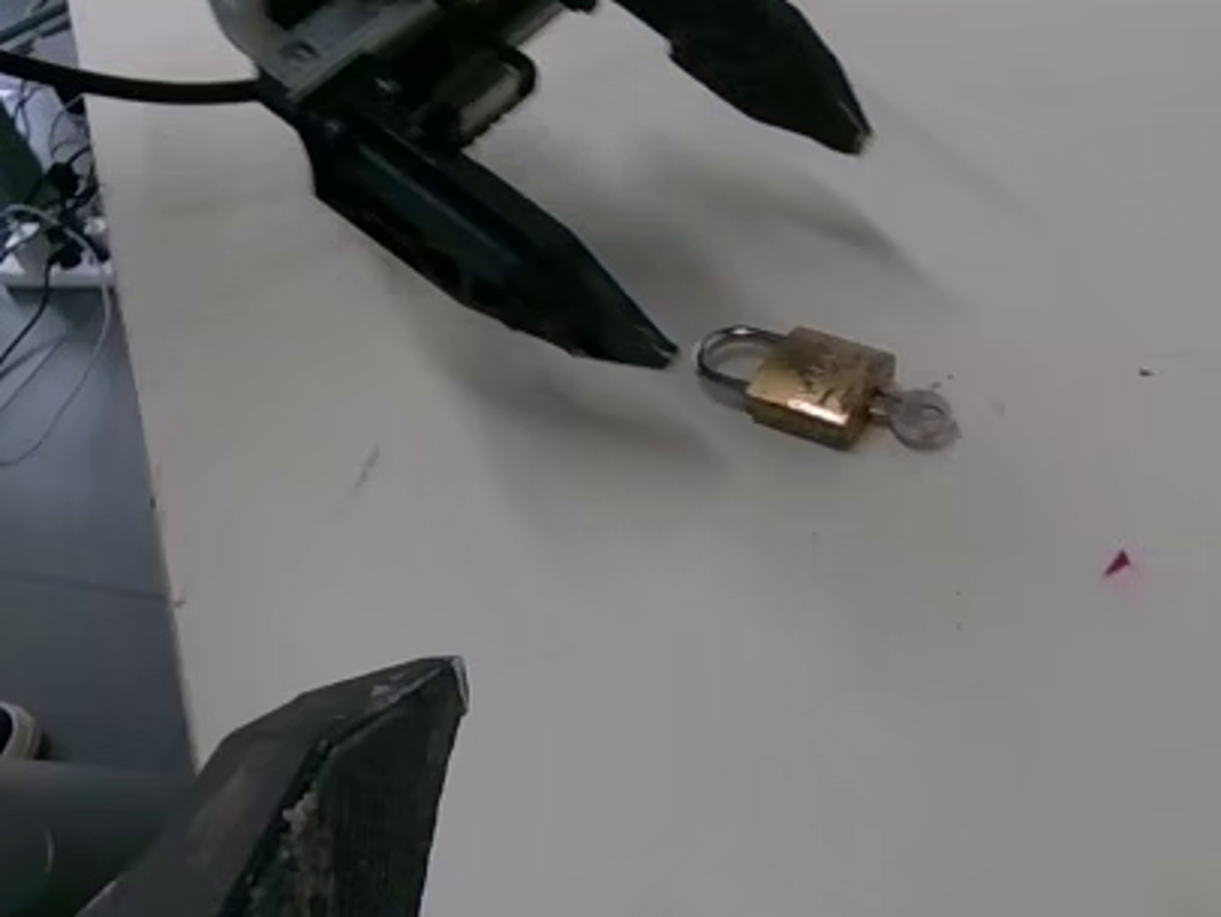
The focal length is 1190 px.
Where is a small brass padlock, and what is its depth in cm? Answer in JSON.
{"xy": [819, 386], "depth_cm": 23.8}
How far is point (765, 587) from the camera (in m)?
0.22
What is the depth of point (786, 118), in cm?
25.8
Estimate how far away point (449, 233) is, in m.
0.21
